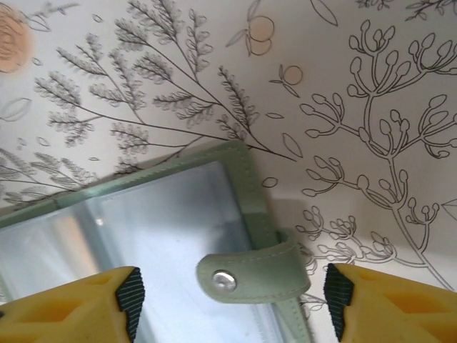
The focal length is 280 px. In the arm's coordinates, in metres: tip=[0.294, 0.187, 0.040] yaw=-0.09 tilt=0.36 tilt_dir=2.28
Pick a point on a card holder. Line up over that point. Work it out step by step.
Card holder: at (189, 221)
Where the gripper would land: (241, 262)
Error right in the image ≈ -0.026 m
Error up in the image ≈ 0.009 m
Image right, in the arm's axes = (cos(yaw), sin(yaw)) = (cos(-0.09), sin(-0.09)) = (0.996, -0.090)
Image up, in the arm's axes = (-sin(yaw), cos(yaw)) = (0.090, 0.996)
Move = error right × image right + error up × image up = -0.026 × (0.996, -0.090) + 0.009 × (0.090, 0.996) = (-0.025, 0.011) m
New position = tip + move = (0.294, 0.187) + (-0.025, 0.011) = (0.269, 0.198) m
Length of the move = √((-0.025)² + 0.011²) = 0.027 m
Lined up to begin with (within 0.02 m)? 0.027 ≥ 0.02, so no
